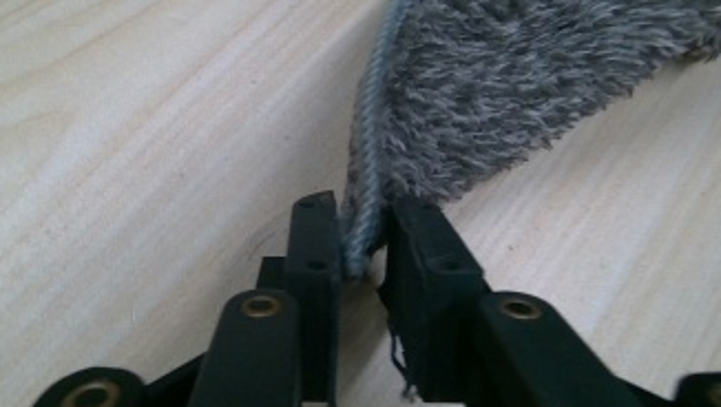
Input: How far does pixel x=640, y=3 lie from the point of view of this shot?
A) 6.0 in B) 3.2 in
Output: A
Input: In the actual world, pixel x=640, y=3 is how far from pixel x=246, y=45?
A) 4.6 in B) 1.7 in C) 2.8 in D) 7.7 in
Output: A
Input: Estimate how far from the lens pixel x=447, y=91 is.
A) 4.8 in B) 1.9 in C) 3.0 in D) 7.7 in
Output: A
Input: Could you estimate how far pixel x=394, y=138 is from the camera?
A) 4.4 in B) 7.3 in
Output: A
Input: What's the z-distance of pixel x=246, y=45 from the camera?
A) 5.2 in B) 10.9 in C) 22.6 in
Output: A
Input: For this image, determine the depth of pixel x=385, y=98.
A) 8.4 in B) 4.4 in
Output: B
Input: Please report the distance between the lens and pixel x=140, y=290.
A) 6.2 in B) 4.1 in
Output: B
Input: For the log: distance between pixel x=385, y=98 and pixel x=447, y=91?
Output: 0.7 in
